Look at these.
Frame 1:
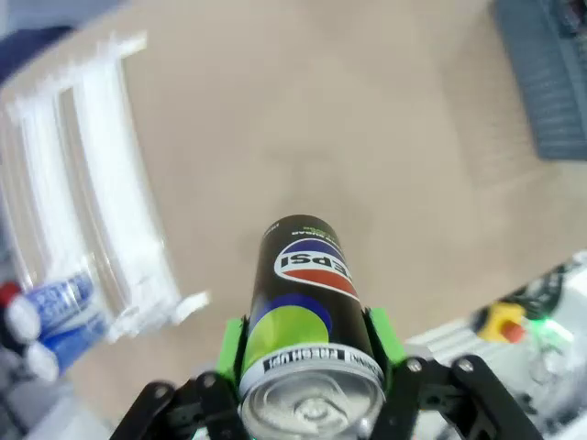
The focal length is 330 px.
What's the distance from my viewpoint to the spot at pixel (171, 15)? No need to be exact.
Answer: about 369 mm
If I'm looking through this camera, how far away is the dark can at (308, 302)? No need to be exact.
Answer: about 122 mm
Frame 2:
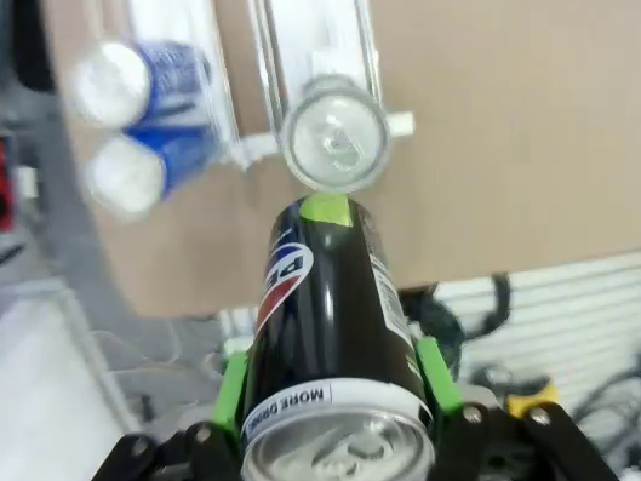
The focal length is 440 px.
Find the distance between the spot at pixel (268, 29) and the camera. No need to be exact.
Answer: about 322 mm
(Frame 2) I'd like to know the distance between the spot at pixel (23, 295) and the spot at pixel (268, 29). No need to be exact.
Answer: about 1705 mm
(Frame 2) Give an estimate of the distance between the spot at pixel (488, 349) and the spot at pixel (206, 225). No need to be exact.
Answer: about 451 mm
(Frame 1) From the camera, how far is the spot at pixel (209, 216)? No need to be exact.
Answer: about 407 mm
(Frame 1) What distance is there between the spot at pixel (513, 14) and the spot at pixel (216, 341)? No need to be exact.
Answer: about 630 mm
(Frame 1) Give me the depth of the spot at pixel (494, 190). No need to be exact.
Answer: about 414 mm
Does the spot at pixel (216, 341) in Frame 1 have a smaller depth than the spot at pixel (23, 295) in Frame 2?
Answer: yes
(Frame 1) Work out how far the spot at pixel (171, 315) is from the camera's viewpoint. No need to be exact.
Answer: about 414 mm
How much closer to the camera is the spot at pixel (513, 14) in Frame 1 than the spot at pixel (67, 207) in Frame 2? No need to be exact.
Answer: 1017 mm
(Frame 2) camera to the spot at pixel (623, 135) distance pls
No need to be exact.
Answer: about 346 mm
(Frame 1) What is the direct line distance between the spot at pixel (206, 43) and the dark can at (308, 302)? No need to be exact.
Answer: about 387 mm
